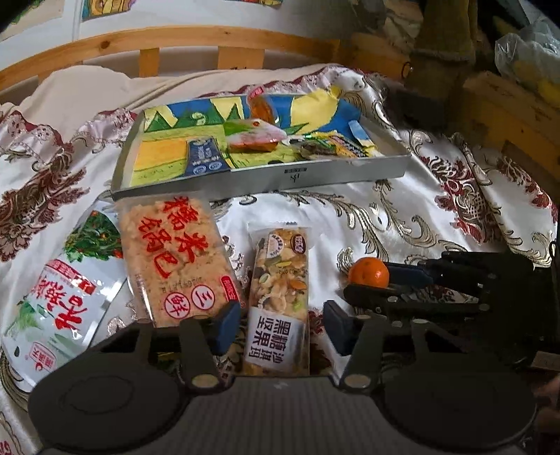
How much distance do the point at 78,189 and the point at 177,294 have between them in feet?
0.704

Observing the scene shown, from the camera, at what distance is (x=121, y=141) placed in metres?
0.316

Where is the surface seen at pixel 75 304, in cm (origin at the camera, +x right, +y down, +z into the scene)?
(-13.3, 3.9, 12.4)

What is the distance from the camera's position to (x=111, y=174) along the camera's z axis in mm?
261

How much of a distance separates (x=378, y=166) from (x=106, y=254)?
290mm

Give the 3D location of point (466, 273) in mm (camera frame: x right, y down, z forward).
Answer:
(135, 22, 155)

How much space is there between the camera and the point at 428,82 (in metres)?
0.316

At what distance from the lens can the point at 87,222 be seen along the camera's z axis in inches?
6.36

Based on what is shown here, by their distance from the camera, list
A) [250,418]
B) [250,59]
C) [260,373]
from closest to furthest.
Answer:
[250,418] < [260,373] < [250,59]

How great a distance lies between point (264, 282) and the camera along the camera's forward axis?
0.160 m

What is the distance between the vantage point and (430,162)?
0.355m

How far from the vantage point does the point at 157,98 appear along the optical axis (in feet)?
1.271

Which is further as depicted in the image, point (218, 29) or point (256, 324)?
point (218, 29)

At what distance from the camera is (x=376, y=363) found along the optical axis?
2.59 inches

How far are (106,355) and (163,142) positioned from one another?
344 mm

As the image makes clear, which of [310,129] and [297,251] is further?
[310,129]

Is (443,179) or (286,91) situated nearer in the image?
(443,179)

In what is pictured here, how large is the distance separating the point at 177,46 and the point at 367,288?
618mm

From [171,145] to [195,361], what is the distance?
0.337m

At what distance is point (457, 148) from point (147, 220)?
0.464m

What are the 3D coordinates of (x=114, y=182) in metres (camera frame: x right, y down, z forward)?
(-0.168, -0.060, 0.215)

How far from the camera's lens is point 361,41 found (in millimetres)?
552

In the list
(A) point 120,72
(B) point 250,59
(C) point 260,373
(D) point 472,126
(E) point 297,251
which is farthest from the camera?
(B) point 250,59
